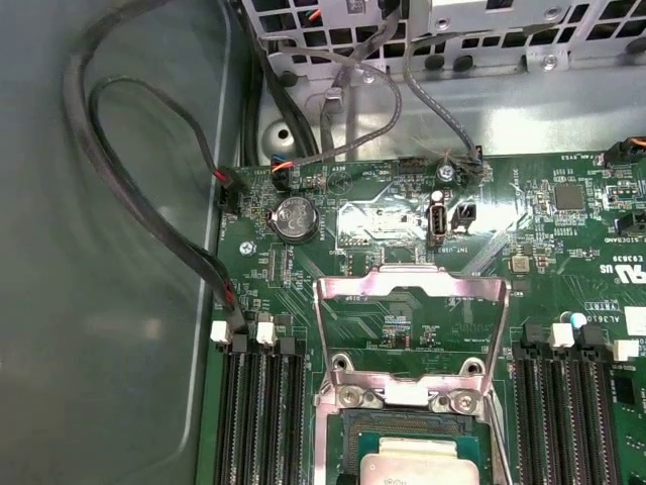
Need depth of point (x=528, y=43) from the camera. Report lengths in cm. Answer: Relative to the camera, point (x=528, y=43) sits at a depth of 18.6 centimeters.
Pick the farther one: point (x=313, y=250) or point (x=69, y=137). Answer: Ranking point (x=313, y=250) and point (x=69, y=137) by depth, the farther comes out as point (x=313, y=250).
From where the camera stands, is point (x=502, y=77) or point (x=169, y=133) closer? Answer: Comparing point (x=502, y=77) and point (x=169, y=133), the smaller distance from the camera belongs to point (x=169, y=133).
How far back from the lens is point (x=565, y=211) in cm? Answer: Point (x=565, y=211) is at a depth of 16.8 centimeters.
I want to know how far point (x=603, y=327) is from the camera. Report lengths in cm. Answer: The distance between the lens and point (x=603, y=327) is 15.7 centimeters.
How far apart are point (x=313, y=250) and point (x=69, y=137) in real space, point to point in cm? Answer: From point (x=313, y=250) to point (x=69, y=137) it is 10.1 centimeters.
